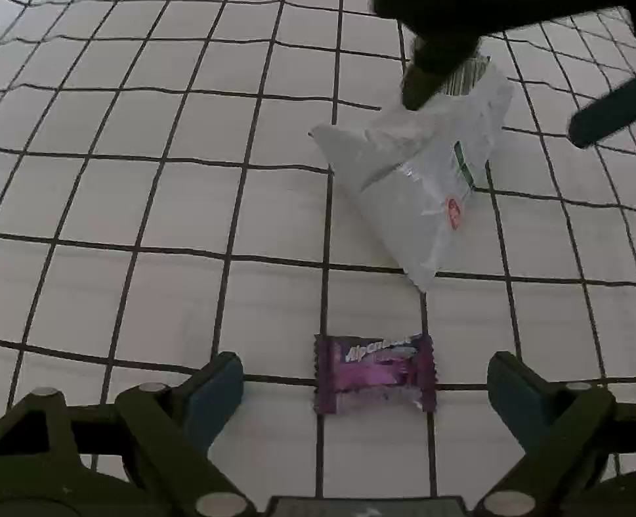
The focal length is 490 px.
[request] Point x=58, y=209 vs point x=224, y=89, which is nearer the lens? Answer in JSON.
[reply] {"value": "point x=58, y=209"}
[request] is the camera less than 30 cm away from point x=191, y=223
Answer in JSON.
[reply] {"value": true}
[request] What's the z-distance of point x=43, y=79 from the camera? Report lengths in centimetres. Answer in JSON.
[reply] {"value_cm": 23.9}
[request] Say the depth of point x=461, y=438. Report lengths in centimetres. Answer in JSON.
[reply] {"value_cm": 16.3}
[request] Estimate depth: point x=325, y=44. Report lengths in centimetres. Answer in JSON.
[reply] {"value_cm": 27.2}
[request] Work out how far point x=509, y=72 is from the camera's viewpoint. Report lengths in centimetres. Answer in JSON.
[reply] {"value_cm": 28.0}
